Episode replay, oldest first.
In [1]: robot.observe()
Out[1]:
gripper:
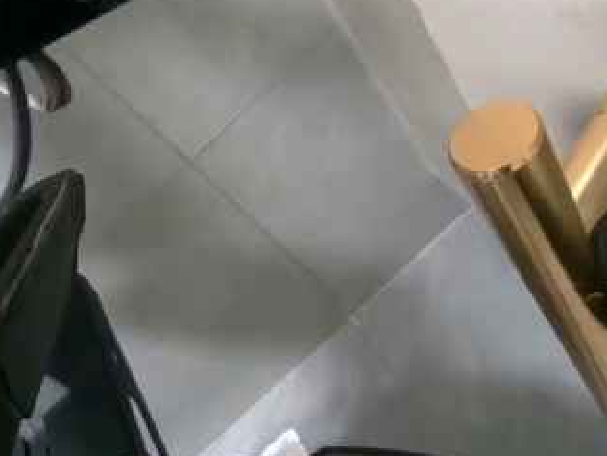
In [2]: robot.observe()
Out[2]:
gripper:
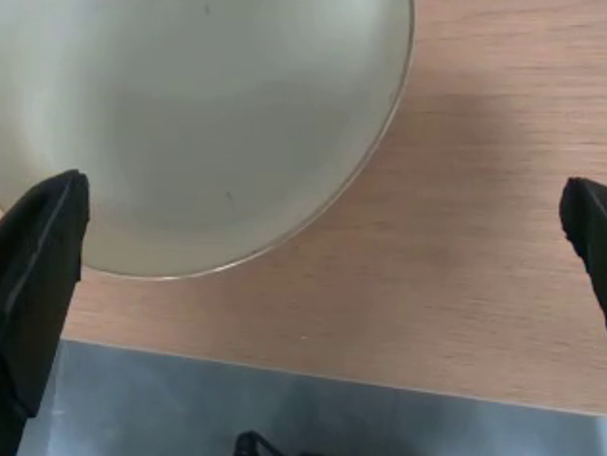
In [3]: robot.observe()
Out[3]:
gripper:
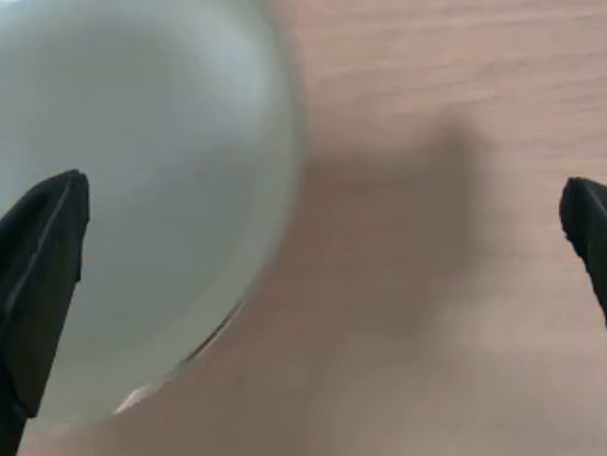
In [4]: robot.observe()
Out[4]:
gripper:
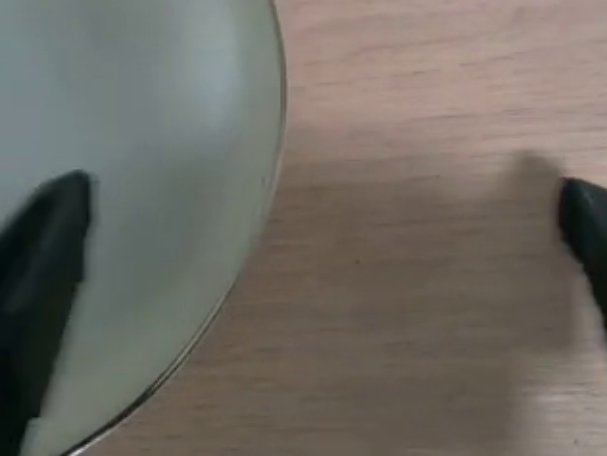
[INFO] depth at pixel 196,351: 13 centimeters.
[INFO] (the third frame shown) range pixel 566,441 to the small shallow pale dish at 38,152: 16 centimeters.
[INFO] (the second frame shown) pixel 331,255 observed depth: 18 centimeters.
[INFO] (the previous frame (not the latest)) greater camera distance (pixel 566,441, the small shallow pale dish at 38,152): The small shallow pale dish at 38,152.
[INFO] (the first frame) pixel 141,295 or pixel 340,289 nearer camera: Pixel 141,295.
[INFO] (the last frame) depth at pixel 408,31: 14 centimeters.
